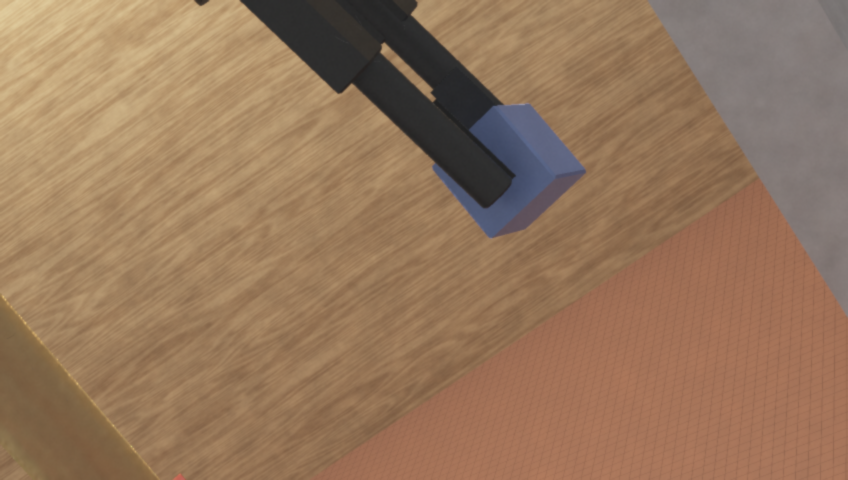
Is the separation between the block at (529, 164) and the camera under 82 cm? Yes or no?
yes
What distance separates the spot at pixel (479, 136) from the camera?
62.6 cm
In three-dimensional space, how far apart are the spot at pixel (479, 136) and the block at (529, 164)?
2.3 cm
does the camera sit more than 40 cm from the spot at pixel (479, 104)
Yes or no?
yes
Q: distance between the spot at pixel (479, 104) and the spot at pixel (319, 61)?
9.3 cm
